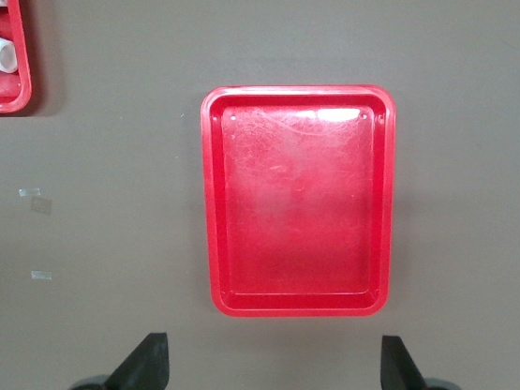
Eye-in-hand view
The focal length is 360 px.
1. Along the gripper's axis, how far is the red tray at (298, 157) ahead of the jaws?
Approx. 37.8 centimetres.
2. Need the left-right offset of the red tray at (298, 157) wrt the fingertips.
0.9 centimetres right, more or less.
3. If I want the jaws centered on the red tray at (298, 157) vertically in the wrist view, how far up or down do I go?
Offset is 9.4 centimetres up.
